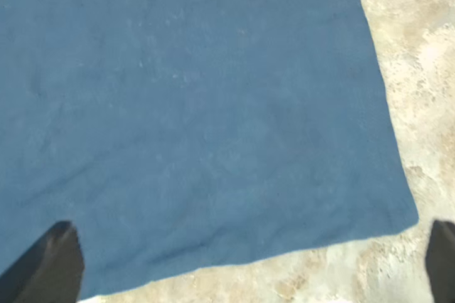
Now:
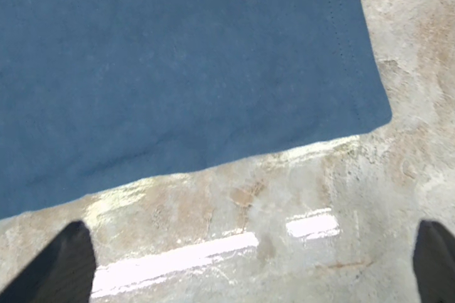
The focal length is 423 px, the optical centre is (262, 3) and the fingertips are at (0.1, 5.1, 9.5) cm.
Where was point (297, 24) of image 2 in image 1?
[334, 131]
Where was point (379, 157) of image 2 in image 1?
[407, 256]
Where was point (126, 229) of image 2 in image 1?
out of view
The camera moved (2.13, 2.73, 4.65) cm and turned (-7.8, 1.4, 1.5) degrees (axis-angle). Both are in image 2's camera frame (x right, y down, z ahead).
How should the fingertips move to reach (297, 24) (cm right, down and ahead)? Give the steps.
In image 1: (334, 131)
Lens distortion: small, but non-square pixels can throw off triangulation
Estimated depth ~ 22.9 cm
Right of the camera = (x - centre x) * depth / focal length = (297 - 262) * 22.9 / 423 = 1.9 cm
Down from the camera = (y - centre y) * depth / focal length = (24 - 3) * 22.9 / 423 = 1.1 cm
From the fingertips = (right, down, depth) - fingertips = (1.9, 1.1, 22.9) - (0.1, 5.1, 9.5) = (1.8, -4.0, 13.4) cm
Between the fingers? no
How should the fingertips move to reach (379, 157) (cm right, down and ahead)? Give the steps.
In image 1: (407, 256)
Lens distortion: small, but non-square pixels can throw off triangulation
Estimated depth ~ 22.9 cm
Right of the camera ~ 6.4 cm
Down from the camera ~ 7.8 cm
From the fingertips = (right, down, depth) - fingertips = (6.4, 7.8, 22.9) - (0.1, 5.1, 9.5) = (6.3, 2.7, 13.4) cm
Between the fingers? no
